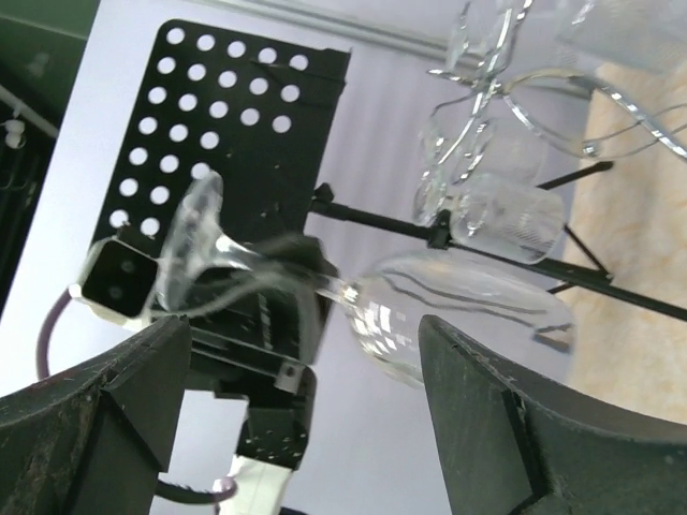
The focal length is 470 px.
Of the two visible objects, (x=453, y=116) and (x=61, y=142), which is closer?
(x=453, y=116)

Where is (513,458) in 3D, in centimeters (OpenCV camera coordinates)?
(3.0, 3.5, 8.3)

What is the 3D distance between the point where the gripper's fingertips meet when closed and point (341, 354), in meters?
0.687

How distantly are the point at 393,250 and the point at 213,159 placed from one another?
379 mm

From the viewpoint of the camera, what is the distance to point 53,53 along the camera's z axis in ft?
5.305

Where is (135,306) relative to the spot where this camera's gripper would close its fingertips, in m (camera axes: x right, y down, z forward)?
(-0.120, 0.010, 0.140)

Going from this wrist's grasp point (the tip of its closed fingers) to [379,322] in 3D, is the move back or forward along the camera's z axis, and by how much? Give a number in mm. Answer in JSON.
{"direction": "forward", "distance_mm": 77}

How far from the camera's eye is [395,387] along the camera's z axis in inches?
32.30

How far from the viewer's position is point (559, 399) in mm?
84

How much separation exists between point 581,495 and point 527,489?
1.6 cm

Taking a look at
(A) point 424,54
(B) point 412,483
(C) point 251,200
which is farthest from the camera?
(A) point 424,54

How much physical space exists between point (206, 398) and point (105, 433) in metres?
0.729

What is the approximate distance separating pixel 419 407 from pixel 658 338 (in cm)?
38.6

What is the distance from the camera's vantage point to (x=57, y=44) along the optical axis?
1.538 meters

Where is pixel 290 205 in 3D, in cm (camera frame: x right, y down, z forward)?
(-6.8, -6.6, 58.3)

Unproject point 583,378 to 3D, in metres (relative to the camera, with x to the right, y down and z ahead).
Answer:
(0.344, 0.174, 0.686)

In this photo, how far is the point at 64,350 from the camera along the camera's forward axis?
2.491 ft

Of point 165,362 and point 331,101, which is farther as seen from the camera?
point 331,101

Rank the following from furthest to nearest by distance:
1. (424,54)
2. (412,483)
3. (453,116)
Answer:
(424,54), (412,483), (453,116)

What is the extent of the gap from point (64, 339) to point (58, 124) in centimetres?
200.3

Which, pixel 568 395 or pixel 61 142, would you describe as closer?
pixel 568 395

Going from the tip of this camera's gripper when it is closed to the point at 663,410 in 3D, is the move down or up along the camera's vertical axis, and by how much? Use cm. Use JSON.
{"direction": "down", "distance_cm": 15.0}

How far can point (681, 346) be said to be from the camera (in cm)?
53.6

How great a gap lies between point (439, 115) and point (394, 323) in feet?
1.066

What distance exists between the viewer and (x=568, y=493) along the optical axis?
0.216 feet

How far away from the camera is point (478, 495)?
100mm

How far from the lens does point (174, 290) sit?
0.255 meters
